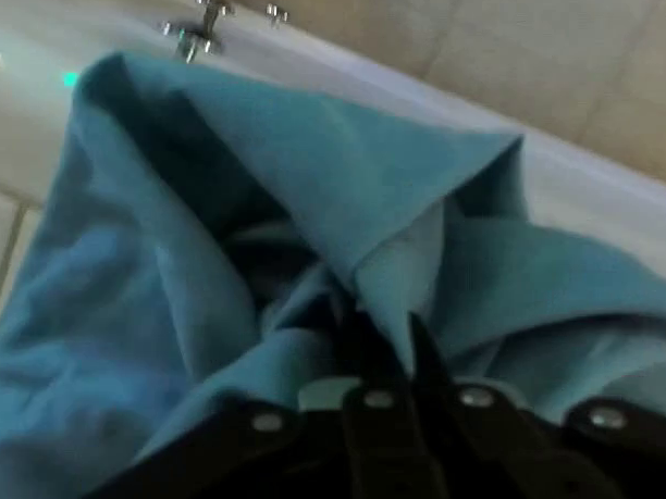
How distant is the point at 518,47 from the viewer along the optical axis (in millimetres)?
1212

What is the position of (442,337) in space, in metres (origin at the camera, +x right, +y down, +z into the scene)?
(0.022, 0.018, 0.166)

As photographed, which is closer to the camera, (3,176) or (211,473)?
(211,473)

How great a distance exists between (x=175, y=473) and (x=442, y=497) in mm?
35

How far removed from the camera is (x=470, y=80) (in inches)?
48.58

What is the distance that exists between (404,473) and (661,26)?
3.968 feet

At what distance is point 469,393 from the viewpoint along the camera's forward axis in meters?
0.132

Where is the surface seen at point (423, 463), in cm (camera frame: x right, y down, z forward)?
(1.1, 2.8, 10.4)

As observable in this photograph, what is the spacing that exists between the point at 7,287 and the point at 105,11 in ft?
0.864

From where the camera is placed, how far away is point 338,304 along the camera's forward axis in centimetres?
16.0

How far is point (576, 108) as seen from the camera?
122.5 centimetres

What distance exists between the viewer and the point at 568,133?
1.236 metres

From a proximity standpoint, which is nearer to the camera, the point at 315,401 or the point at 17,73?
the point at 315,401

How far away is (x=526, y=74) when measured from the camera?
1.221 metres

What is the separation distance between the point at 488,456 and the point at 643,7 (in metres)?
1.193

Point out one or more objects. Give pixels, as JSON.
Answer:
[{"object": "cloth", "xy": [65, 372]}]

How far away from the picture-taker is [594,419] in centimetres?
12.4

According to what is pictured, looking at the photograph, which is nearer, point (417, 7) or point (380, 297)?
point (380, 297)
